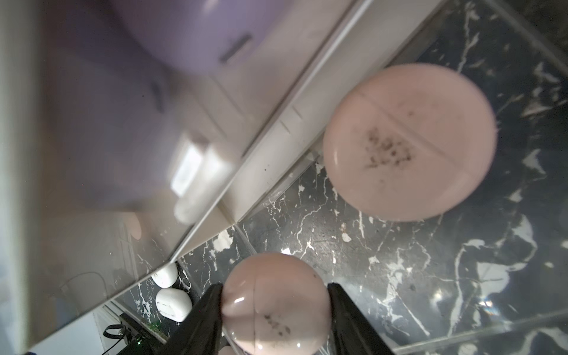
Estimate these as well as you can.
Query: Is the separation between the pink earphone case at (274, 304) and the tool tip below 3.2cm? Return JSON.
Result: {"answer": true}
